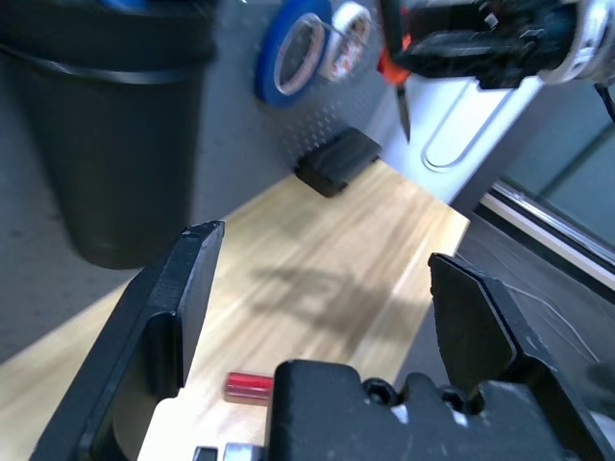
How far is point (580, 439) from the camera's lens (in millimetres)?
64

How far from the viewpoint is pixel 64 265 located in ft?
0.90

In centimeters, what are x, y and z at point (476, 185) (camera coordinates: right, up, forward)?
(64.9, 17.9, 144.2)

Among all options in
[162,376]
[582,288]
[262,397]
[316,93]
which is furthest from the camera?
[582,288]

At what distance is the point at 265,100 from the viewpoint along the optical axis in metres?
0.37

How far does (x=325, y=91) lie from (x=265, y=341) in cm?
33.7

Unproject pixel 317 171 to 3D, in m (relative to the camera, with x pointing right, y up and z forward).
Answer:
(0.019, 0.096, 0.594)

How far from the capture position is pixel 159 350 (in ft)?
0.26

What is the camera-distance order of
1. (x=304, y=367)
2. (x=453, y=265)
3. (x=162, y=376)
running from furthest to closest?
(x=453, y=265) → (x=162, y=376) → (x=304, y=367)

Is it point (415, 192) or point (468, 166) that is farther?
point (468, 166)

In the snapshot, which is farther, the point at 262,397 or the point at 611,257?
the point at 611,257

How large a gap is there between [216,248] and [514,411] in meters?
0.09

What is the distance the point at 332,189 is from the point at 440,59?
0.35 metres

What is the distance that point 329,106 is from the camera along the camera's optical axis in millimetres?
564

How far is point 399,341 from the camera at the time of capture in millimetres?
435

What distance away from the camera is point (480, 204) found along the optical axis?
1807mm

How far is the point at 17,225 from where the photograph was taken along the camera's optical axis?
0.23m

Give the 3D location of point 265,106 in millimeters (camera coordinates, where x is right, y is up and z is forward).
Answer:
(-42, 134, 403)

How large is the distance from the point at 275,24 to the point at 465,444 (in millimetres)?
356

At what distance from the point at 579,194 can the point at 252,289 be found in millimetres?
1846

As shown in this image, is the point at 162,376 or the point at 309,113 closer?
the point at 162,376

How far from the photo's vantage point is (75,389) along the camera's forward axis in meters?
0.06
